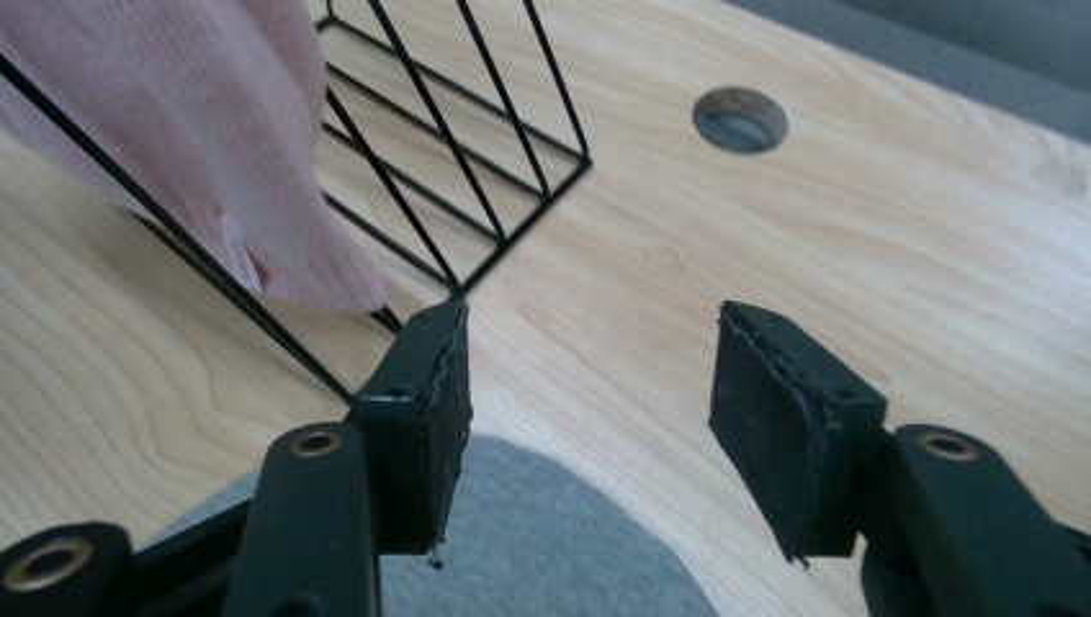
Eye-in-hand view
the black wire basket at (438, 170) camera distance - 27.6 cm.
